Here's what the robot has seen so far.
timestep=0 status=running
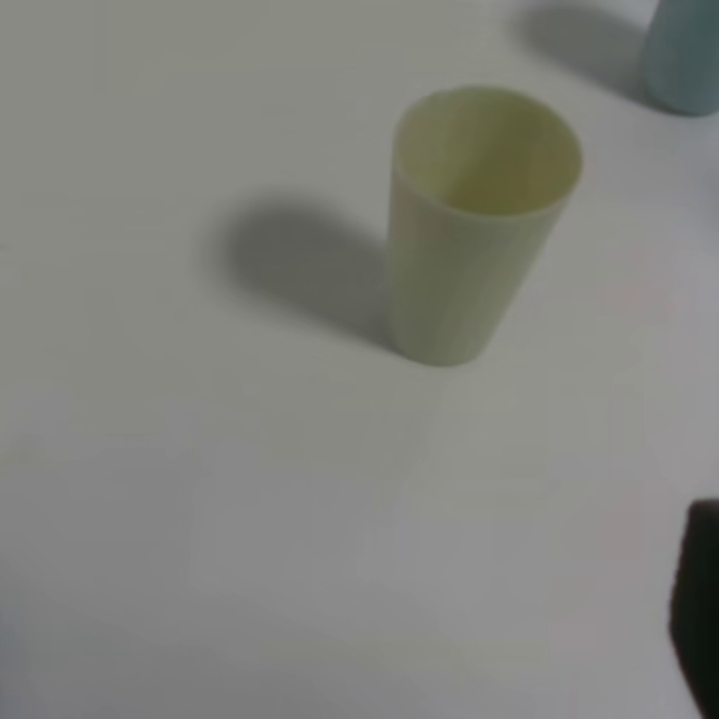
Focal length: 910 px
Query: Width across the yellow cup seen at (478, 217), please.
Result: I'd put it at 5.8 centimeters.
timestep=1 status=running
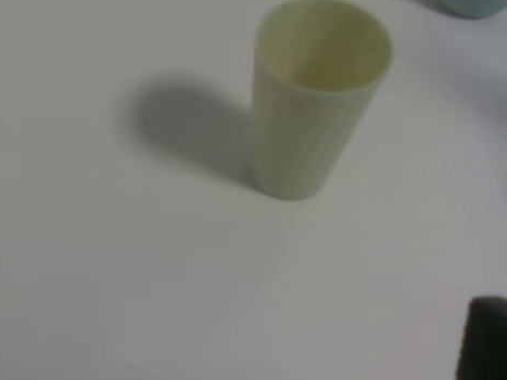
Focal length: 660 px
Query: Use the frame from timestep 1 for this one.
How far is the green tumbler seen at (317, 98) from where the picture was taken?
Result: 29.3 centimeters.
